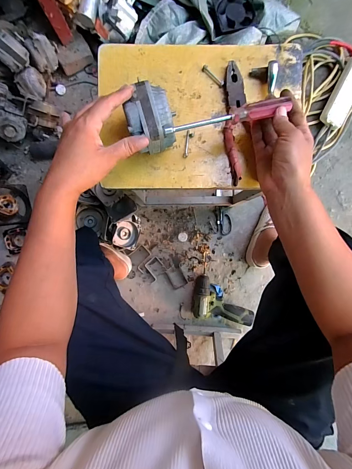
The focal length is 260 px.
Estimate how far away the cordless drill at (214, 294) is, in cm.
83.0
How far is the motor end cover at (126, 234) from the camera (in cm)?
78.3
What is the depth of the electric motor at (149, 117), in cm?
36.6
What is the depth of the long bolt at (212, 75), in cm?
41.8
